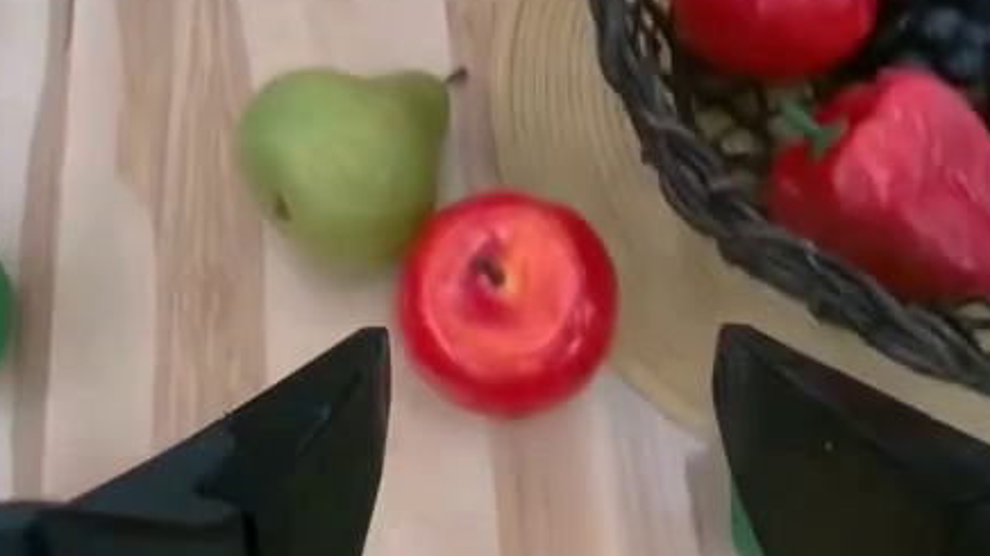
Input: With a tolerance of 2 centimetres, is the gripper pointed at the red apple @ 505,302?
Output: no
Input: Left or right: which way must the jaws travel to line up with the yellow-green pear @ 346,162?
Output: left
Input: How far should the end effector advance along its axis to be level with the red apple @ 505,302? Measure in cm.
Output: about 11.6 centimetres
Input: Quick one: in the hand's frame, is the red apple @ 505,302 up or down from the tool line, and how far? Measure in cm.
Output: down: 4.8 centimetres
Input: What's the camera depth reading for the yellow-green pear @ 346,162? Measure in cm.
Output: about 25.0 centimetres
